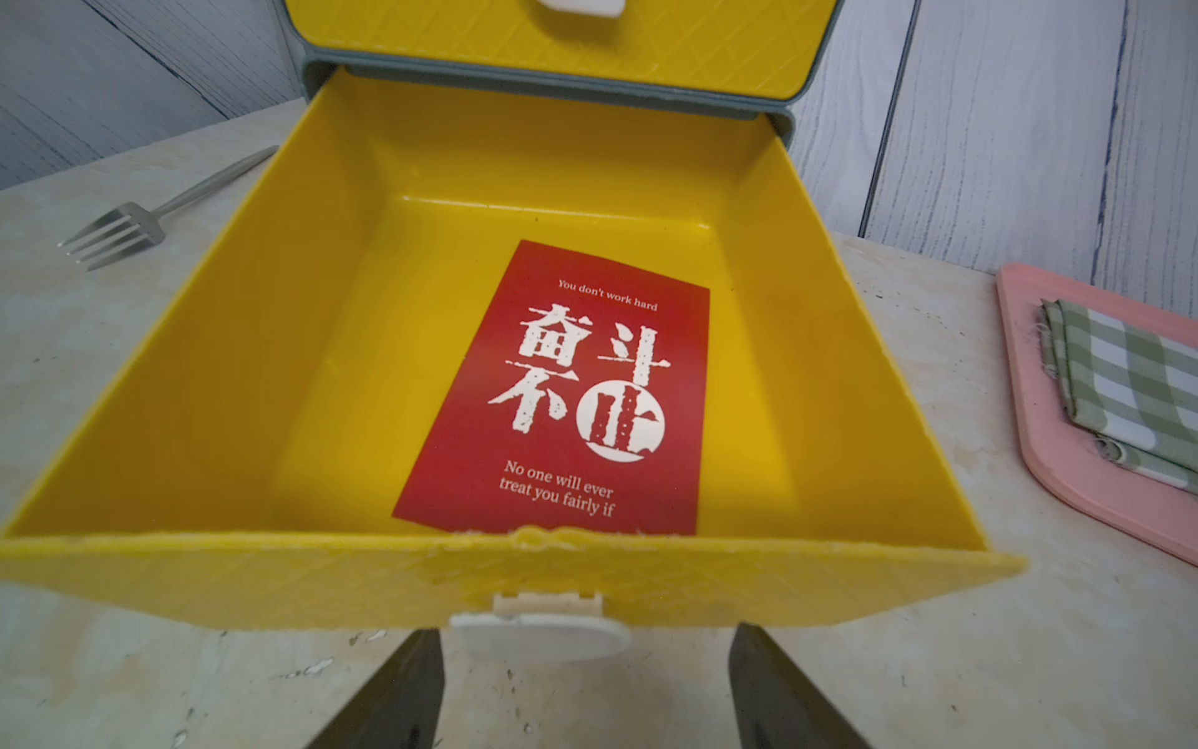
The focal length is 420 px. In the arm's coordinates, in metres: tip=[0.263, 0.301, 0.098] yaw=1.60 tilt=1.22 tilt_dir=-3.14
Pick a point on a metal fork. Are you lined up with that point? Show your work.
Metal fork: pixel (131, 227)
Where the gripper would land if lowered vertically: (593, 637)
Offset right in the picture ≈ -0.333 m
Offset up in the picture ≈ 0.260 m
Picture right, in the arm's axes = (cos(yaw), sin(yaw)) = (cos(1.60), sin(1.60)) = (-0.029, 1.000)
Picture up, in the arm's axes = (-sin(yaw), cos(yaw)) = (-1.000, -0.029)
Move = offset right · picture right + offset up · picture up = -0.333 · (-0.029, 1.000) + 0.260 · (-1.000, -0.029) = (-0.250, -0.341) m
Goal = tip + move = (0.263, 0.301) + (-0.250, -0.341) = (0.013, -0.040) m
Length of the move = √((-0.250)² + (-0.341)²) = 0.423 m
Lined up (within 0.02 m)? 0.423 ≥ 0.02, so no
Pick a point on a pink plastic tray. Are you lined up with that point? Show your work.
Pink plastic tray: pixel (1075, 485)
Where the gripper would land if lowered vertically: (593, 637)
Offset right in the picture ≈ 0.296 m
Offset up in the picture ≈ 0.111 m
Picture right, in the arm's axes = (cos(yaw), sin(yaw)) = (cos(1.60), sin(1.60)) = (-0.029, 1.000)
Picture up, in the arm's axes = (-sin(yaw), cos(yaw)) = (-1.000, -0.029)
Move = offset right · picture right + offset up · picture up = 0.296 · (-0.029, 1.000) + 0.111 · (-1.000, -0.029) = (-0.120, 0.293) m
Goal = tip + move = (0.263, 0.301) + (-0.120, 0.293) = (0.143, 0.594) m
Length of the move = √((-0.120)² + 0.293²) = 0.317 m
Lined up (within 0.02 m)? 0.317 ≥ 0.02, so no
